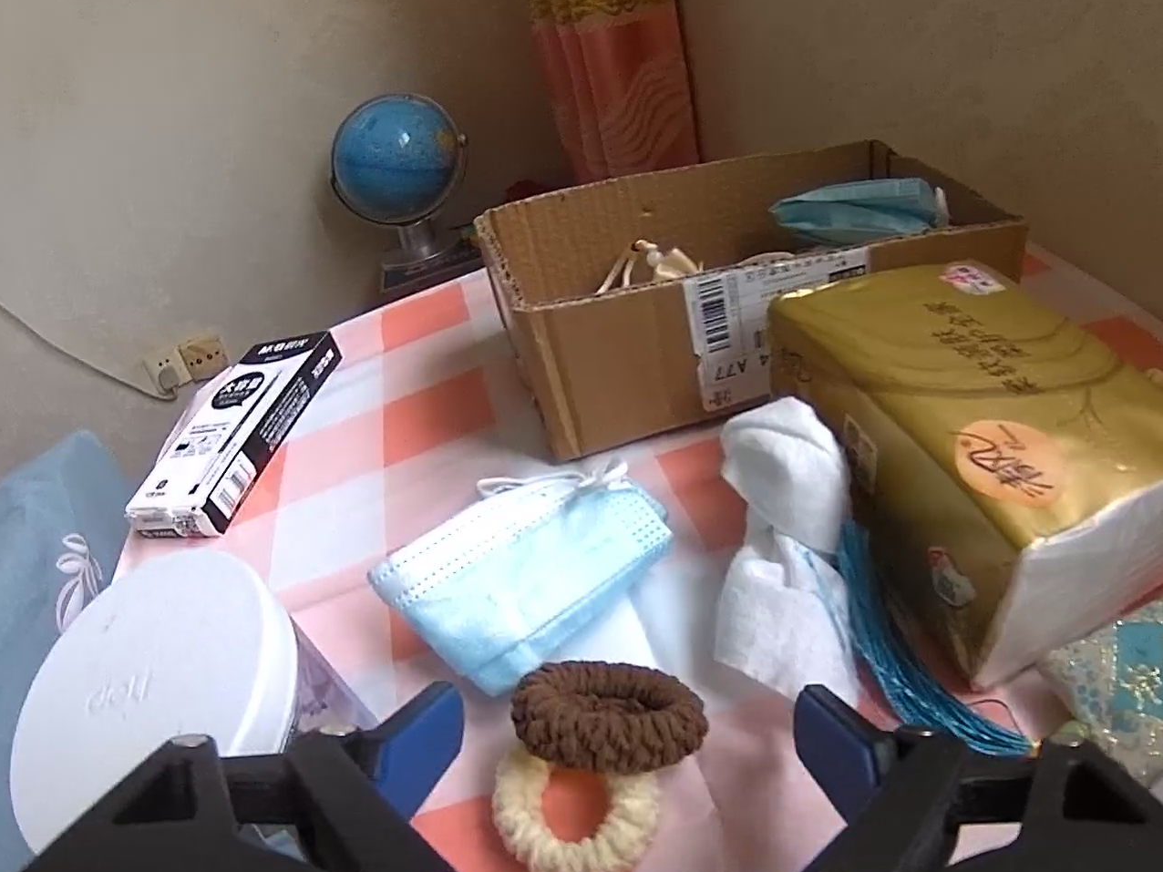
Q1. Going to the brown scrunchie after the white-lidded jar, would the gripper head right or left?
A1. Right.

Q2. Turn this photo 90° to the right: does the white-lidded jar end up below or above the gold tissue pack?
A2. Above.

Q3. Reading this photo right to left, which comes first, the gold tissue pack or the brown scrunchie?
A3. The gold tissue pack.

